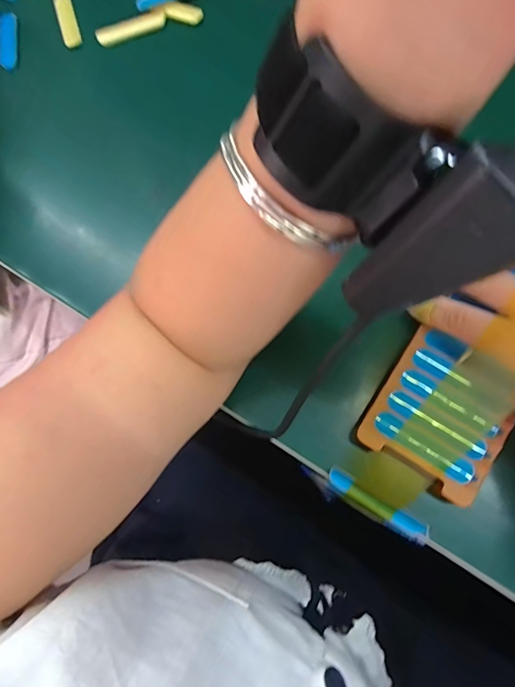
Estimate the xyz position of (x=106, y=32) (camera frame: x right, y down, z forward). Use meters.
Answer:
(-0.133, -0.272, 0.357)

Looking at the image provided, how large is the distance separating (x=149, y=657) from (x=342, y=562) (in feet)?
0.924

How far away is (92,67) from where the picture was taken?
0.371m

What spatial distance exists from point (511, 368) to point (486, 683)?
378 millimetres

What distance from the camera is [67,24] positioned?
0.363m

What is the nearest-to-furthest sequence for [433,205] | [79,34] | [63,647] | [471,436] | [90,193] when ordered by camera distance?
[433,205] → [63,647] → [471,436] → [79,34] → [90,193]

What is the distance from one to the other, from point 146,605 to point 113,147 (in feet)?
1.394

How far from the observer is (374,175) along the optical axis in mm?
127

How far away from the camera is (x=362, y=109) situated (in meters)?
0.113

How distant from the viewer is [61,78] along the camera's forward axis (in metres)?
0.367

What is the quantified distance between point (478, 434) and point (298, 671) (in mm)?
160

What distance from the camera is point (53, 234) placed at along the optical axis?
0.456 m

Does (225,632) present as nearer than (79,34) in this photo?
Yes

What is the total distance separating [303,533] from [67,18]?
0.523m

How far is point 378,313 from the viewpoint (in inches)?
6.04

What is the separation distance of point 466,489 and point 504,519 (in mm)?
97

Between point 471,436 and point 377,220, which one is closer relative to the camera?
point 377,220

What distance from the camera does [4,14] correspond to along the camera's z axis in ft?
1.195

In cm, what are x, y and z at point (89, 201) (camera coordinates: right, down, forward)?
(-19.1, -16.0, 46.0)

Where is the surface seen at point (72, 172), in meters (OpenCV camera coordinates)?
(-0.195, -0.181, 0.428)

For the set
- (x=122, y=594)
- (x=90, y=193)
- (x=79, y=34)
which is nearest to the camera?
(x=122, y=594)

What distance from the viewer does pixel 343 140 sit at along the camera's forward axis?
0.113m
